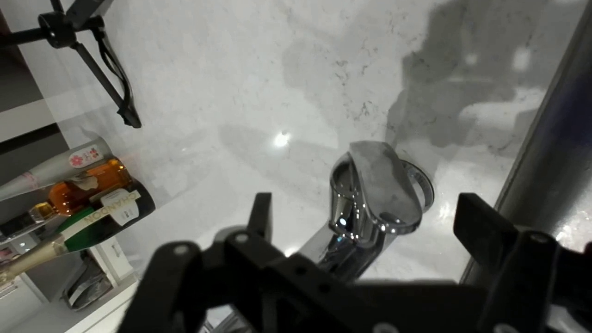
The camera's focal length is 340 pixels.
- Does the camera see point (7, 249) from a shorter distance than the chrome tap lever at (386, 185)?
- Nope
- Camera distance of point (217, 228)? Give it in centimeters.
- About 60.3 cm
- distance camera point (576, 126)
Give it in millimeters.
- About 172 mm
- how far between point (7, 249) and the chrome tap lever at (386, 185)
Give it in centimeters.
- About 251.7 cm
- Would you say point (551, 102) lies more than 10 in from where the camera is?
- Nope
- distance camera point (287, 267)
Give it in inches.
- About 3.6 in
